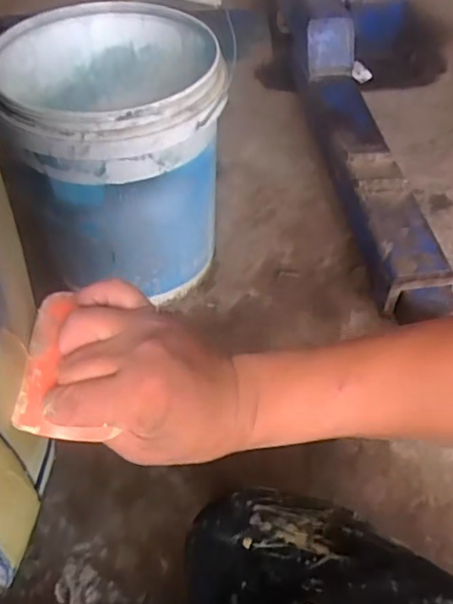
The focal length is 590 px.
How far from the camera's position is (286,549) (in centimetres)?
46.7

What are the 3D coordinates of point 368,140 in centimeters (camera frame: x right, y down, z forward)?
(25.5, -28.8, 104.9)

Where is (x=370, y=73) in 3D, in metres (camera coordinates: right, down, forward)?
(0.322, -0.511, 1.307)

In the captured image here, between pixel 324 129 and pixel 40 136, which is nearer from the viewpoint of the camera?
pixel 40 136

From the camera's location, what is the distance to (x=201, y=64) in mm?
850

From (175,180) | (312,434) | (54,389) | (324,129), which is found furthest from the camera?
(324,129)

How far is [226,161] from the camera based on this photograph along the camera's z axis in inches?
46.58

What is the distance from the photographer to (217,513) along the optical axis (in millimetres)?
547

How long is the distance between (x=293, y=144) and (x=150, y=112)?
0.577 metres

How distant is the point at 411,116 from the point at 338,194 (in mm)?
330

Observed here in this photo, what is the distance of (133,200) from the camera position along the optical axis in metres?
0.744

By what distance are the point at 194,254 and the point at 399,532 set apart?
18.66 inches

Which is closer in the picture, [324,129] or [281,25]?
[324,129]

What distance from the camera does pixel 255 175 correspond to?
3.784 ft

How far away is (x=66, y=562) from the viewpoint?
69.6cm

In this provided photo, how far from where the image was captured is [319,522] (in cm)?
48.6

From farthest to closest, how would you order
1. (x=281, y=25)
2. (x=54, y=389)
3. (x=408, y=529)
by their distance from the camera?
(x=281, y=25) > (x=408, y=529) > (x=54, y=389)

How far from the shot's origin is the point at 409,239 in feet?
2.934

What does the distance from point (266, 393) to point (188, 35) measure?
0.643 meters

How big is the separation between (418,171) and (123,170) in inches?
25.19

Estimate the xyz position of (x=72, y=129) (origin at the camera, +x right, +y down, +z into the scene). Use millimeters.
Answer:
(-175, -197, 671)

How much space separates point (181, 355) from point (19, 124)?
0.463m

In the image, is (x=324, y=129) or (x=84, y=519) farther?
(x=324, y=129)
